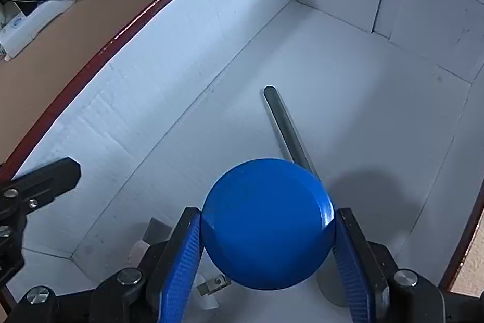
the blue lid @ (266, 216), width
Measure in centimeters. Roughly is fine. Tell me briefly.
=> Edge to edge, the blue lid @ (266, 216) spans 5 centimeters.
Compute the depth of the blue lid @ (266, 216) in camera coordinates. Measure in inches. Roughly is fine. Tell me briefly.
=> The range from the camera to the blue lid @ (266, 216) is 4 inches.
